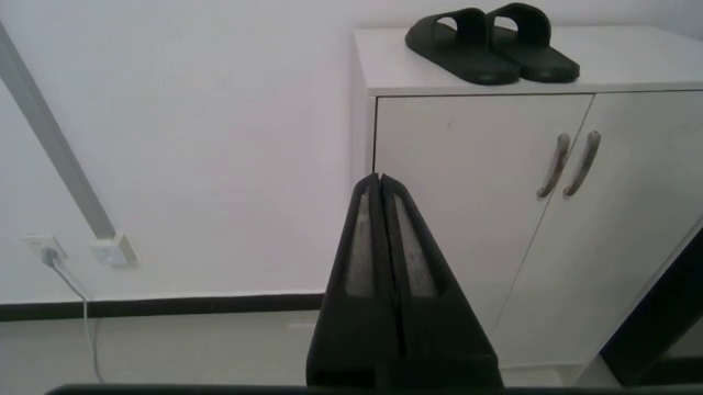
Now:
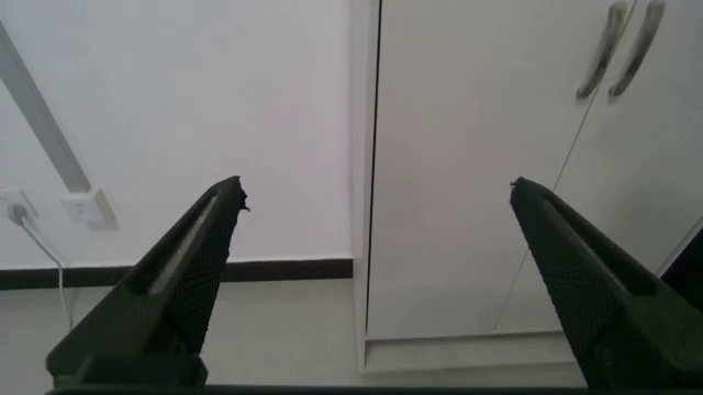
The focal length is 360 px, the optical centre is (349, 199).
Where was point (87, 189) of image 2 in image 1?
[112, 235]
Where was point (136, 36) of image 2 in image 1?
[162, 113]
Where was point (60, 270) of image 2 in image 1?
[85, 303]
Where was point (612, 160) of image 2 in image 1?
[569, 238]
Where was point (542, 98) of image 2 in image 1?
[508, 198]
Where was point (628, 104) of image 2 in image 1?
[579, 200]
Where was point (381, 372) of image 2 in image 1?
out of view
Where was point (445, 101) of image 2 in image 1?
[429, 202]
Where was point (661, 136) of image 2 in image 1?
[608, 220]
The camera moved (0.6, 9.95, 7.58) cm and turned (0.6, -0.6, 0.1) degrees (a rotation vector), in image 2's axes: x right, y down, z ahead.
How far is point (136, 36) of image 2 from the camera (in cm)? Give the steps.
Match in image 1: (162, 113)
Lens distortion: small
Corrected for the turn = (162, 113) rotated by (-0.6, 0.6, -0.1) degrees = (167, 118)
Disparity in y = 118 - 36 = 82 px
Pixels from centre = 118 - 199 = -81 px
Depth = (focal length × move down - pixels from centre × move ahead) / disparity = (360 × 9.95 - (-81) × 7.58) / 82 = (3582 - (-613.98)) / 82 = 4195.98 / 82 = 51.2 cm
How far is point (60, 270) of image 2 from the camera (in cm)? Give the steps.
Match in image 1: (85, 303)
Lens distortion: small
Corrected for the turn = (85, 303) rotated by (-0.6, 0.6, -0.1) degrees = (90, 307)
Disparity in y = 307 - 270 = 37 px
Pixels from centre = 307 - 199 = 108 px
Depth = (focal length × move down - pixels from centre × move ahead) / disparity = (360 × 9.95 - 108 × 7.58) / 37 = (3582 - 818.64) / 37 = 2763.36 / 37 = 74.7 cm
